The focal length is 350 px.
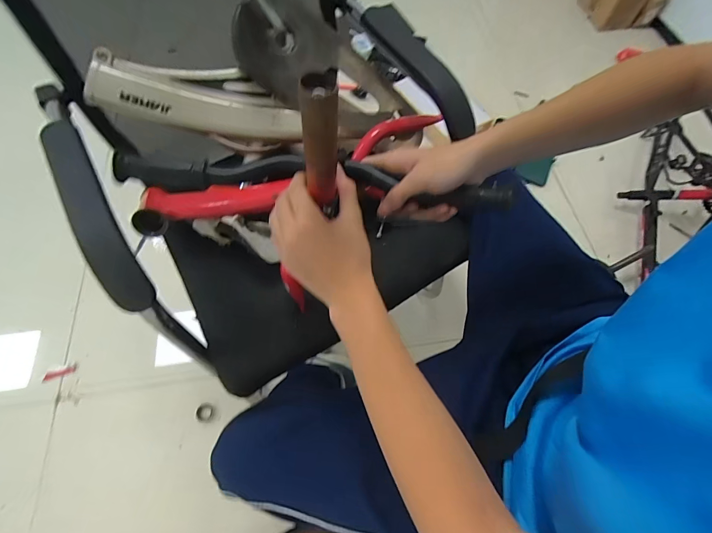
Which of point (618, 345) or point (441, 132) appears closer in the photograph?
point (618, 345)

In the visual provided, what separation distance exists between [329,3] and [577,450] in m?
0.72

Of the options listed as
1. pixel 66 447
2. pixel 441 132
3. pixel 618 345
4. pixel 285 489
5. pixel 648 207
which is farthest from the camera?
pixel 648 207

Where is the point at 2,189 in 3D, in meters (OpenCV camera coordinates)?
(-1.003, -0.220, 0.998)

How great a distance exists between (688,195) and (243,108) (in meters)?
1.36

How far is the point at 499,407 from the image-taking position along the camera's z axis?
0.45 m

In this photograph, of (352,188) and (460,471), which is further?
(352,188)

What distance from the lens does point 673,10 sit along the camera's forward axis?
1.65m

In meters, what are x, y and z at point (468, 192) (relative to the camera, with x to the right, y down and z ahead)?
(0.120, -0.079, 0.374)

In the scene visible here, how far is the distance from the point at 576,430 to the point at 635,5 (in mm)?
2203

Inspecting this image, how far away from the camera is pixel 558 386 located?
385 mm

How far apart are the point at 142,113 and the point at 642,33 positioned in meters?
2.42

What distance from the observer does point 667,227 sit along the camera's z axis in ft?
3.88

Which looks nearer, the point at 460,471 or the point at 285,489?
the point at 460,471

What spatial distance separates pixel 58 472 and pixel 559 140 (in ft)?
4.17

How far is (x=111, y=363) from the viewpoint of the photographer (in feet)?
3.12

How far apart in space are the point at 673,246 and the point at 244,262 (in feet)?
4.51

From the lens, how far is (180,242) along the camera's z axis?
62.5 cm

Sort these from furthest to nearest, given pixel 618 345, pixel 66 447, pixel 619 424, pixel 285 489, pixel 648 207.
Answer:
pixel 648 207
pixel 66 447
pixel 285 489
pixel 618 345
pixel 619 424

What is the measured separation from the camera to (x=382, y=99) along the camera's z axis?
0.62 m

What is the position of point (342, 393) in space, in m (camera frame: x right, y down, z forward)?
(-0.020, 0.181, 0.500)

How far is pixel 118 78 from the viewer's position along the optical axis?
19.24 inches

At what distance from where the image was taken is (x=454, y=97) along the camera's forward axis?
53.4 centimetres
